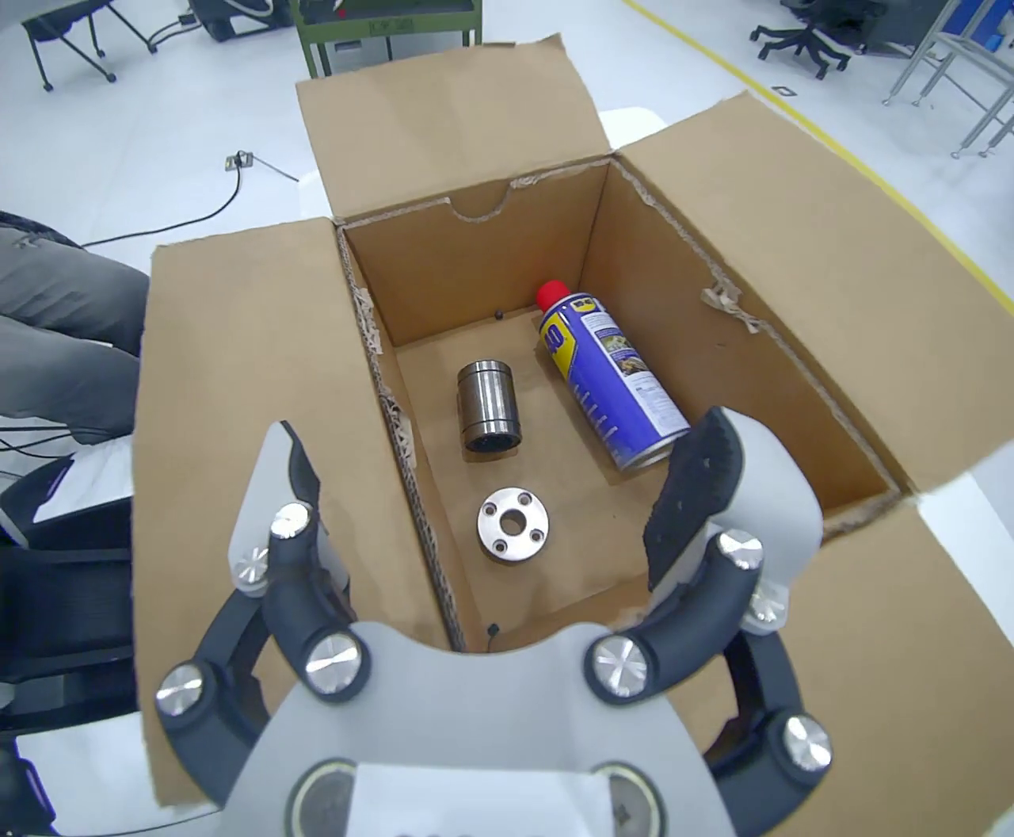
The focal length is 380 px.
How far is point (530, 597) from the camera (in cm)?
29.9
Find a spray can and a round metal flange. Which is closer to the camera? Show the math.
Spray can: at (628, 408), depth ~ 28.8 cm
Round metal flange: at (512, 515), depth ~ 32.1 cm
Compare the depths: 28.8 < 32.1
Closer: spray can
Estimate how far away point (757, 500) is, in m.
0.070
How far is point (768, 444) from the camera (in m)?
0.080
